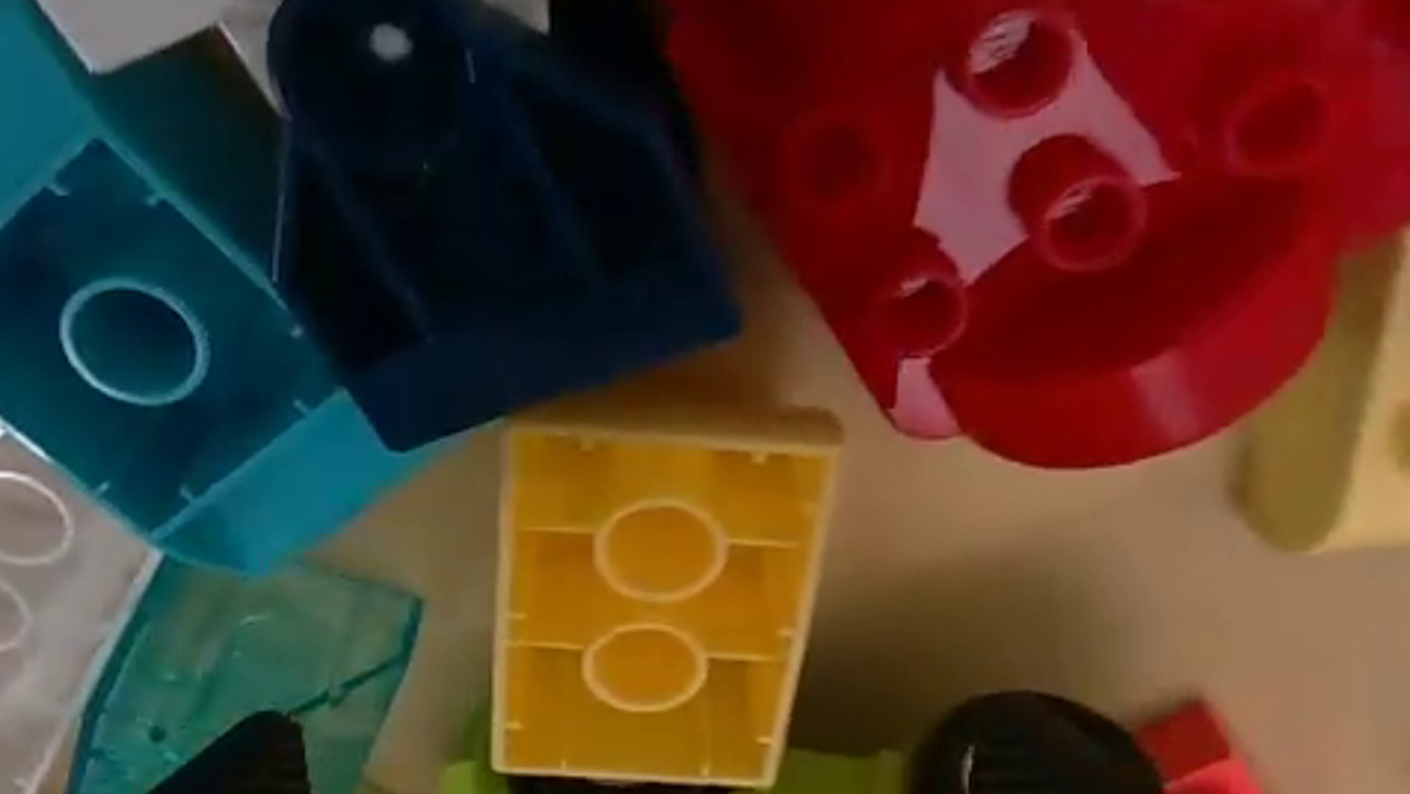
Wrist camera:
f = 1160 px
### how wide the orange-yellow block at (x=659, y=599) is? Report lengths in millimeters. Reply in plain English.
The width across the orange-yellow block at (x=659, y=599) works out to 33 mm.

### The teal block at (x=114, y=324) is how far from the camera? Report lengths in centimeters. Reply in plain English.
The camera is separated from the teal block at (x=114, y=324) by 10.2 cm.

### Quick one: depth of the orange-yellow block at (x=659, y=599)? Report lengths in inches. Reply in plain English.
The z-distance from the camera to the orange-yellow block at (x=659, y=599) is 4.8 in.

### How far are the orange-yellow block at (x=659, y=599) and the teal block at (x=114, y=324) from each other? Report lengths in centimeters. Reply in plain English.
The orange-yellow block at (x=659, y=599) and the teal block at (x=114, y=324) are 5.9 cm apart.

